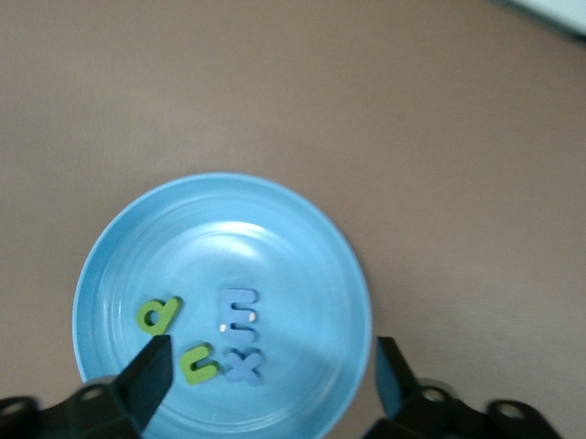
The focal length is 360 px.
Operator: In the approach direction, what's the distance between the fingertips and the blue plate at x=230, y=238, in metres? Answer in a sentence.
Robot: The fingertips would draw level with the blue plate at x=230, y=238 after a forward move of 0.095 metres.
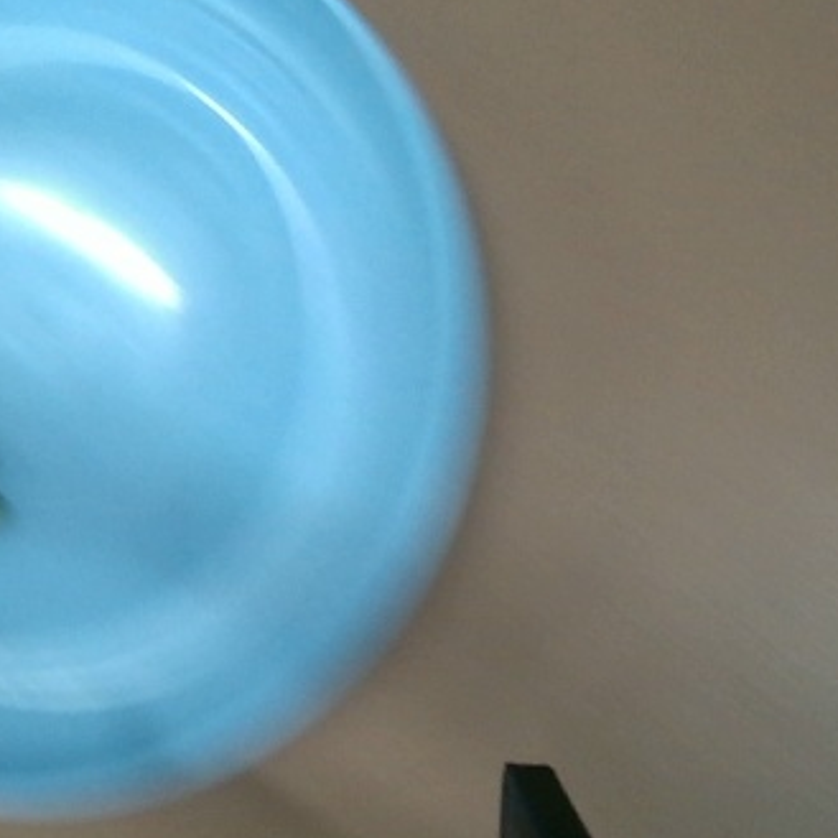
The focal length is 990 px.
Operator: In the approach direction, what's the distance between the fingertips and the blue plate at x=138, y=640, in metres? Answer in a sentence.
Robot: The fingertips would draw level with the blue plate at x=138, y=640 after a forward move of 0.059 metres.
